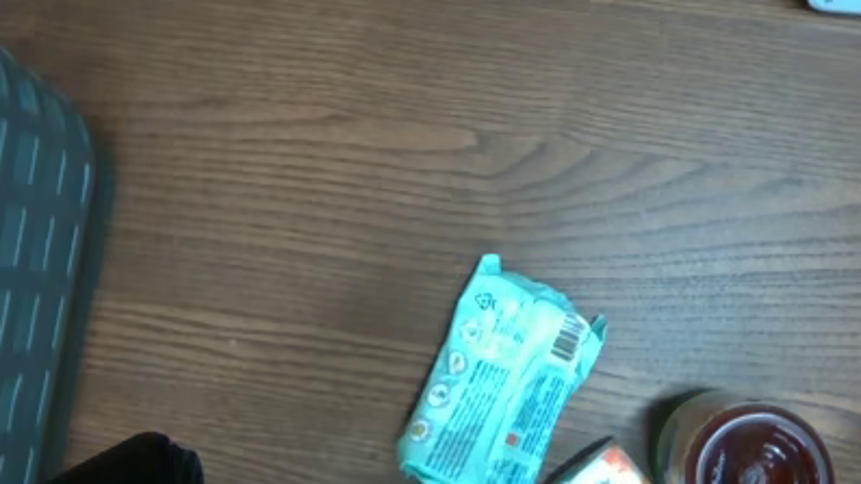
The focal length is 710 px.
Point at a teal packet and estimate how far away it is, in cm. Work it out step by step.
Location: (523, 346)
Edge pixels: (433, 364), (555, 422)
Span in pixels = sqrt((555 - 433)^2 + (422 - 364)^2) = 135 px
Real span ≈ 6.9 cm
Depth = focal length * real span / span in pixels = 710 * 6.9 / 135 = 36.3 cm
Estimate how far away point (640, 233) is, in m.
0.396
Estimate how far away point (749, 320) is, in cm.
38.8
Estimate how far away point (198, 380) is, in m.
0.385
